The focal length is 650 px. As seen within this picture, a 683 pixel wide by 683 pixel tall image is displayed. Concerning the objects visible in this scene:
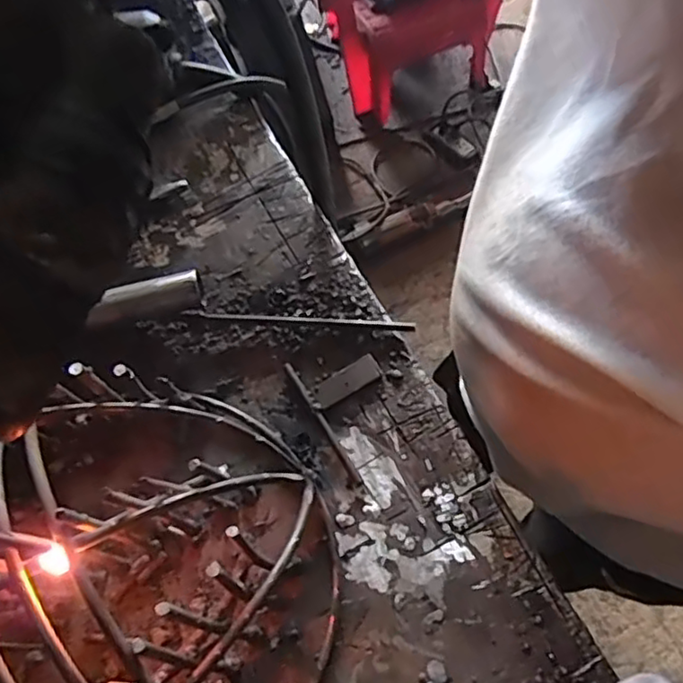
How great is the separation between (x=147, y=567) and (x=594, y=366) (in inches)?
9.89

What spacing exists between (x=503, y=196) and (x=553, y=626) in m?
0.216

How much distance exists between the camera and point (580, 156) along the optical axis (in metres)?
0.282

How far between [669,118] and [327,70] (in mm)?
1602

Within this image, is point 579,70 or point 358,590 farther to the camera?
point 358,590

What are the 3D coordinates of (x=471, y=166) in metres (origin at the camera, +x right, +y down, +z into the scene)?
(0.303, -0.406, 1.535)

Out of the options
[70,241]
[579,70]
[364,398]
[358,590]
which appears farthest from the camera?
[364,398]

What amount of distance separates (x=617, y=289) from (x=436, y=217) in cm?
121.9

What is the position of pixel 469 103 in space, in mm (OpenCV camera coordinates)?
(307, -567, 1588)

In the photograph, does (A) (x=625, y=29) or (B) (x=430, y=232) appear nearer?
(A) (x=625, y=29)

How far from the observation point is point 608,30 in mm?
278

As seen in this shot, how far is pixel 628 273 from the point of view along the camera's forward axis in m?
0.259

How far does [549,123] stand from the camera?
31.4 cm

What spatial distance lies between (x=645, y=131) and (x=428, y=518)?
0.689ft

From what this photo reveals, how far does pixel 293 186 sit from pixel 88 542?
28.0 centimetres

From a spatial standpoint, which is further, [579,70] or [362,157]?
[362,157]

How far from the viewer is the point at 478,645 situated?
12.33 inches

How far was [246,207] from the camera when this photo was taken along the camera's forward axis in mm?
452

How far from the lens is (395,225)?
143.6 cm

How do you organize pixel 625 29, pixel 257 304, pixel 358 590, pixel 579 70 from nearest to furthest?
pixel 625 29, pixel 579 70, pixel 358 590, pixel 257 304

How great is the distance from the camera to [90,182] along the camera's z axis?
17.5 cm

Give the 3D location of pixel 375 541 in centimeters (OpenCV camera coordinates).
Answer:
(1.8, 10.7, 34.2)

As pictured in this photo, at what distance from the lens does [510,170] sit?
33.4 cm
